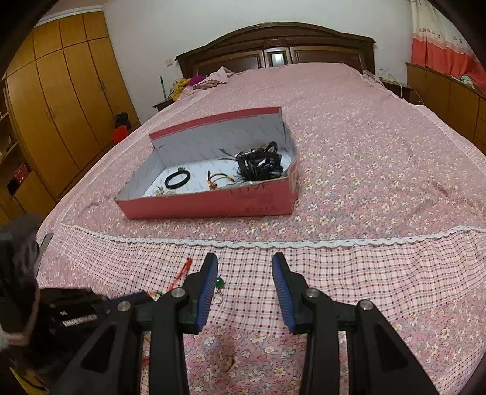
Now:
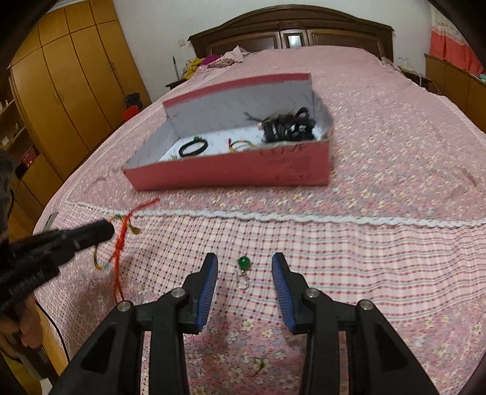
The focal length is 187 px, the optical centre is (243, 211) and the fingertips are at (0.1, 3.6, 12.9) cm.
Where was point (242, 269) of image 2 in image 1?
[217, 287]
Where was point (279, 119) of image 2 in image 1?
[250, 155]
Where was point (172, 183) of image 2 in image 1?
[160, 214]
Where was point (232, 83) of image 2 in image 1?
[211, 118]
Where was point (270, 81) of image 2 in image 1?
[244, 116]
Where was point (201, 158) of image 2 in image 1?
[183, 195]
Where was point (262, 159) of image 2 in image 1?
[232, 196]
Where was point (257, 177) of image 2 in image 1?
[230, 210]
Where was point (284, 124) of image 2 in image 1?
[254, 160]
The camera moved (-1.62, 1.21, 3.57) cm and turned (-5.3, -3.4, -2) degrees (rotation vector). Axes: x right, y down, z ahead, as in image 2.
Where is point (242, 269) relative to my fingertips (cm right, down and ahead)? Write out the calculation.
Same point in image 1: (217, 287)
Lens distortion: too large to triangulate
Depth ≈ 13.9 cm
Right of the camera ≈ -0.1 cm
Down from the camera ≈ 4.5 cm
Offset = (right, down, depth) - fingertips = (-0.1, 4.5, 13.9) - (0.1, 3.6, 12.9) = (-0.2, 0.9, 1.0) cm
Would the fingertips close on that exact spot? maybe
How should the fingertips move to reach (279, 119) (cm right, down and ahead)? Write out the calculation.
Same point in image 1: (250, 155)
Lens distortion: too large to triangulate
Depth ≈ 20.1 cm
Right of the camera ≈ 4.4 cm
Down from the camera ≈ -10.9 cm
Offset = (right, down, depth) - fingertips = (4.4, -10.9, 20.1) - (0.1, 3.6, 12.9) = (4.3, -14.5, 7.2) cm
Would the fingertips close on that exact spot? no
